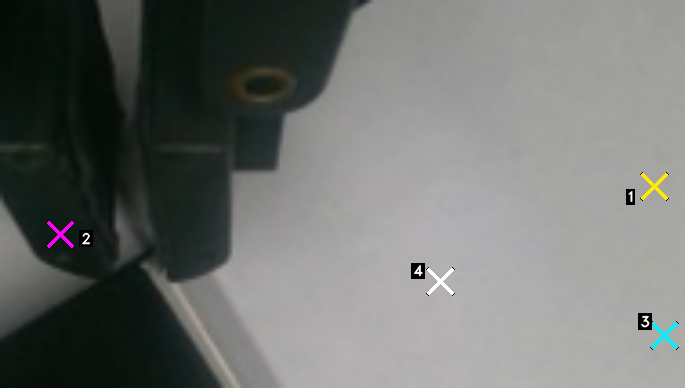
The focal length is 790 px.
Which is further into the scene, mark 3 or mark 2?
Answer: My answer is mark 3.
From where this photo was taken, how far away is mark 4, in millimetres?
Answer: Its depth is about 123 millimetres.
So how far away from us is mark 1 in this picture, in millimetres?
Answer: Somewhere near 127 millimetres.
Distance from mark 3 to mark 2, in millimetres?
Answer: 96 millimetres
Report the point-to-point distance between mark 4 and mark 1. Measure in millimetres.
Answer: Looks like 34 millimetres.
